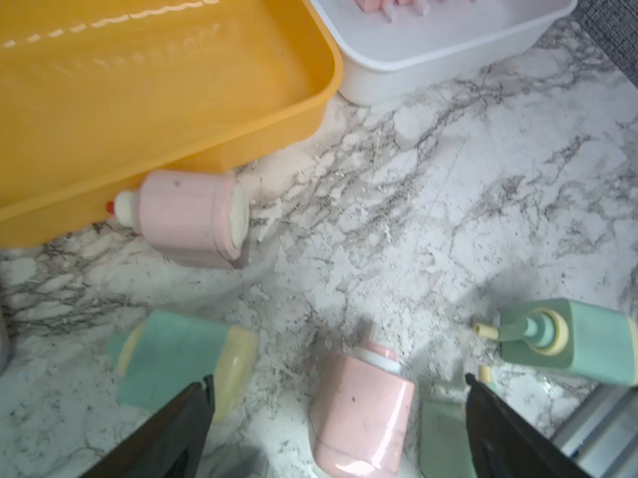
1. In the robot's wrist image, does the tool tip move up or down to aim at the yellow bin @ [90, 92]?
Up.
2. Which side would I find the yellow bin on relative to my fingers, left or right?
Left.
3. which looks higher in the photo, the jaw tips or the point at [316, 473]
The jaw tips.
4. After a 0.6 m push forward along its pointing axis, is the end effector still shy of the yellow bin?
No.
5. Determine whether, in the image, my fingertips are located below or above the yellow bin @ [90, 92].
Below.
